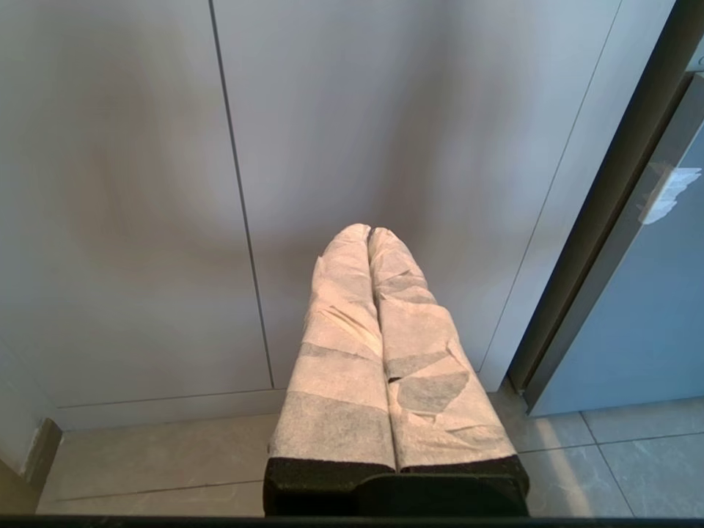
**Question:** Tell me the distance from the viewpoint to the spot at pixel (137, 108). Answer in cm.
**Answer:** 54.0 cm

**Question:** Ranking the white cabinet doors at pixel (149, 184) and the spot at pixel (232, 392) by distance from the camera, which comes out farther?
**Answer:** the spot at pixel (232, 392)

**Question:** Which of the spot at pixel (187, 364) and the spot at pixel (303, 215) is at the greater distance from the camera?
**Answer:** the spot at pixel (187, 364)

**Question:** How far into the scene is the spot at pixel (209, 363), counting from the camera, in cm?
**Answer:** 89.9 cm

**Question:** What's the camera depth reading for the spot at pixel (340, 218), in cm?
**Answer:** 71.1 cm

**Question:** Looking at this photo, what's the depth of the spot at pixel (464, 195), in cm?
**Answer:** 72.2 cm

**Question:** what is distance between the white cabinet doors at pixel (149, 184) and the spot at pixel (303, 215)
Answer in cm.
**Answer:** 21.2 cm

